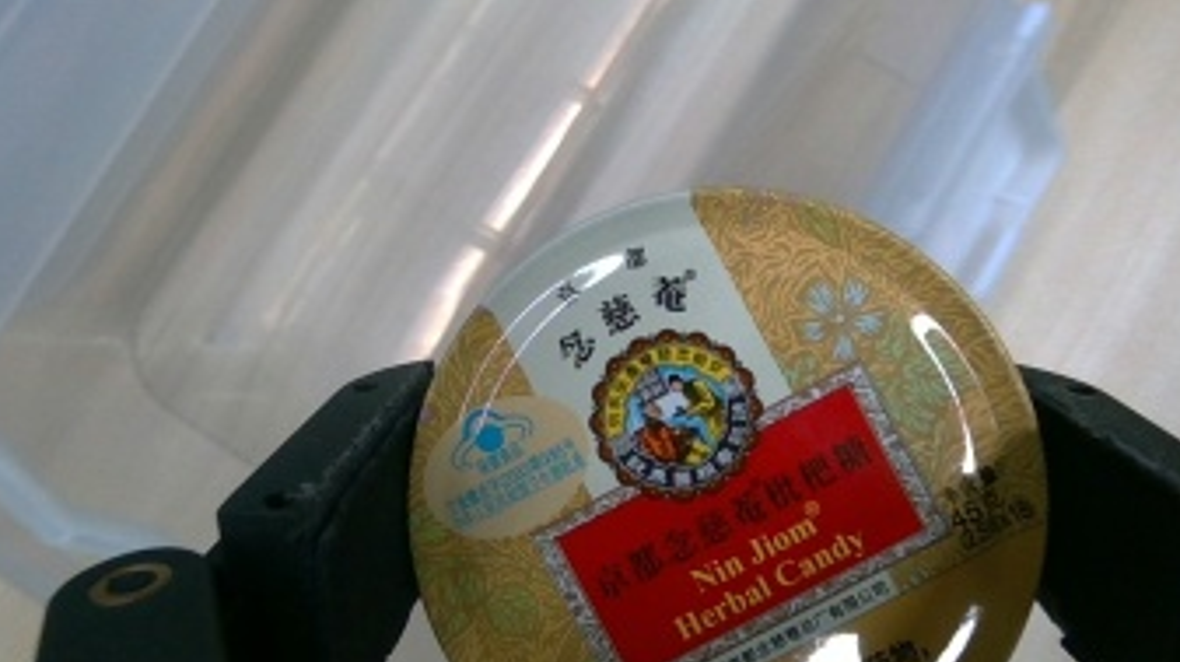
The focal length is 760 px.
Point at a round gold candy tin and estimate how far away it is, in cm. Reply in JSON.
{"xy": [730, 481], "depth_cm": 7.8}
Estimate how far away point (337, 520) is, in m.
0.070
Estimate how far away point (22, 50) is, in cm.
25.7
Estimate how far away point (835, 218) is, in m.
0.079
